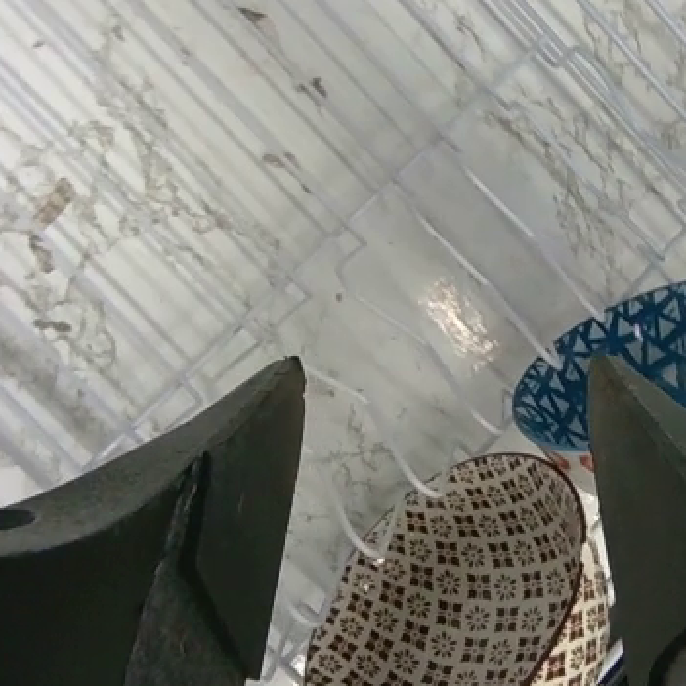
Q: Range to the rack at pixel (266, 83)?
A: 13.6 inches
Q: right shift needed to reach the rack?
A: no
